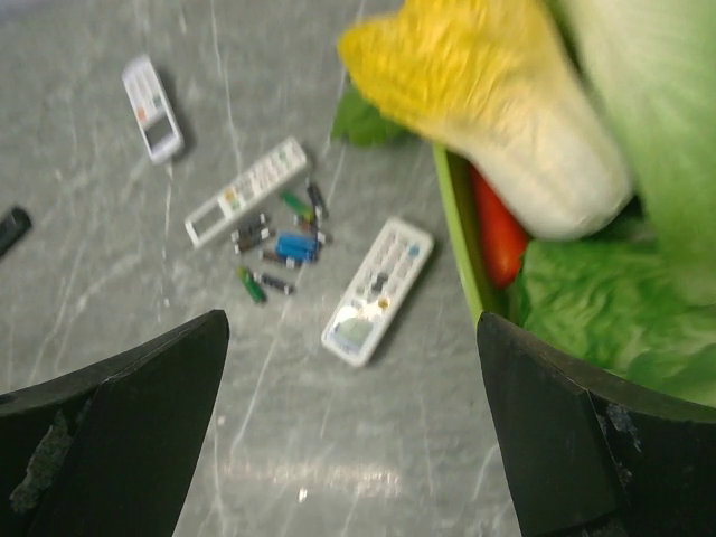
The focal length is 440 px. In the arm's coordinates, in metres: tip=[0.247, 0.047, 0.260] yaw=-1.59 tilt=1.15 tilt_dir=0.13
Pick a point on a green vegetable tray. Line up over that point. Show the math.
Green vegetable tray: at (483, 297)
Going straight down, the gripper lands at: (450, 355)
Gap right in the picture ≈ 0.034 m
Gap up in the picture ≈ 0.038 m
Picture right, in the arm's axes = (cos(yaw), sin(yaw)) = (cos(-1.59), sin(-1.59)) = (-0.019, -1.000)
Picture up, in the arm's axes = (-sin(yaw), cos(yaw)) = (1.000, -0.019)
Move = gap right × picture right + gap up × picture up = 0.034 × (-0.019, -1.000) + 0.038 × (1.000, -0.019) = (0.037, -0.035) m
Target = tip + move = (0.247, 0.047) + (0.037, -0.035) = (0.284, 0.012) m
Distance to move = √(0.037² + (-0.035)²) = 0.051 m
Already lined up (within 0.02 m)? 0.051 ≥ 0.02, so no
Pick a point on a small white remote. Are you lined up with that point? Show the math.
Small white remote: at (371, 301)
Going straight down, the gripper lands at: (450, 355)
Gap right in the picture ≈ -0.063 m
Gap up in the picture ≈ 0.047 m
Picture right, in the arm's axes = (cos(yaw), sin(yaw)) = (cos(-1.59), sin(-1.59)) = (-0.019, -1.000)
Picture up, in the arm's axes = (-sin(yaw), cos(yaw)) = (1.000, -0.019)
Move = gap right × picture right + gap up × picture up = -0.063 × (-0.019, -1.000) + 0.047 × (1.000, -0.019) = (0.048, 0.062) m
Target = tip + move = (0.247, 0.047) + (0.048, 0.062) = (0.295, 0.109) m
Distance to move = √(0.048² + 0.062²) = 0.078 m
Lined up (within 0.02 m)? 0.078 ≥ 0.02, so no
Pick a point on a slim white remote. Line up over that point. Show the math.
Slim white remote: at (162, 137)
Going straight down, the gripper lands at: (450, 355)
Gap right in the picture ≈ -0.310 m
Gap up in the picture ≈ 0.245 m
Picture right, in the arm's axes = (cos(yaw), sin(yaw)) = (cos(-1.59), sin(-1.59)) = (-0.019, -1.000)
Picture up, in the arm's axes = (-sin(yaw), cos(yaw)) = (1.000, -0.019)
Move = gap right × picture right + gap up × picture up = -0.310 × (-0.019, -1.000) + 0.245 × (1.000, -0.019) = (0.251, 0.305) m
Target = tip + move = (0.247, 0.047) + (0.251, 0.305) = (0.498, 0.352) m
Distance to move = √(0.251² + 0.305²) = 0.395 m
Already lined up (within 0.02 m)? 0.395 ≥ 0.02, so no
